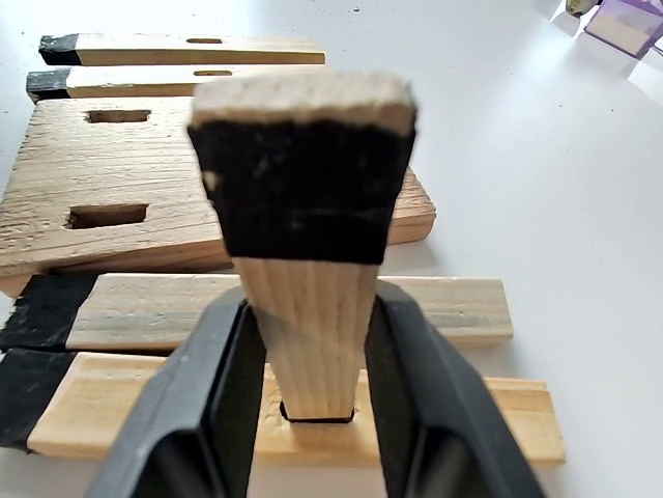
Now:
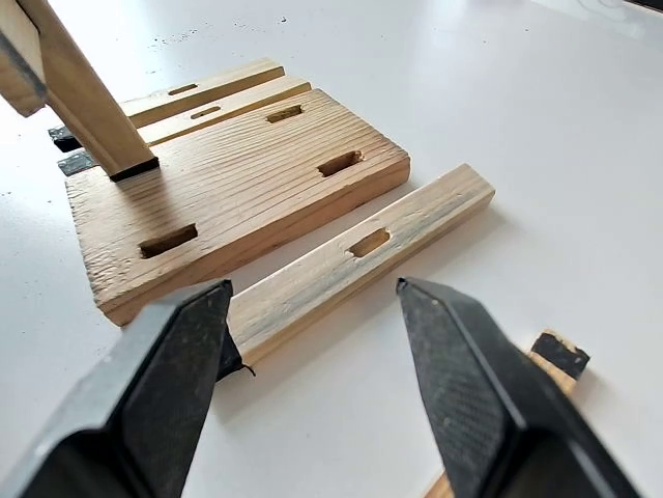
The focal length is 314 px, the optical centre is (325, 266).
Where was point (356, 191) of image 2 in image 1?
hidden
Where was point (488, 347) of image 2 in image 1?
on the gripper
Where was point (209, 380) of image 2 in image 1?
on the gripper
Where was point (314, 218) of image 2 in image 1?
hidden
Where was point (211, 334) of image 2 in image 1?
on the gripper
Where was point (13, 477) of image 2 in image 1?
on the gripper
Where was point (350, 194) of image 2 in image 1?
hidden
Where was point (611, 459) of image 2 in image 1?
on the gripper
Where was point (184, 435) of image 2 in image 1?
on the gripper
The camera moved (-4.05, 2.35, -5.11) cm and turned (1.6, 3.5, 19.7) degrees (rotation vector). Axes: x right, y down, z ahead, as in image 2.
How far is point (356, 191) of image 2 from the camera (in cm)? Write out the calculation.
Match in image 1: hidden, so can't triangulate
Depth ≈ 21.3 cm
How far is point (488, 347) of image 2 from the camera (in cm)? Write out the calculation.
Match in image 1: it moves with the camera, so can't triangulate
Depth ≈ 6.0 cm
